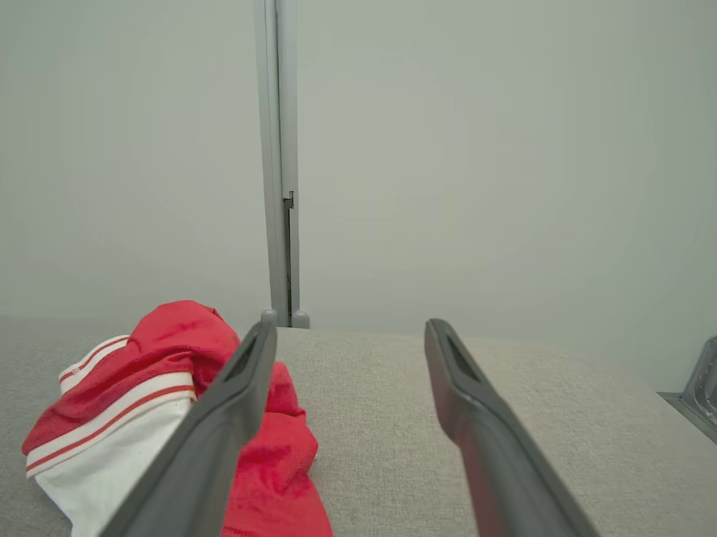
What distance is the wall at (464, 150) from the camera at? No need to be exact. 73 cm
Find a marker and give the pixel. not in this picture
So how far is the spot at pixel (632, 98) from the spot at pixel (503, 268)? No need to be exact. 38 cm
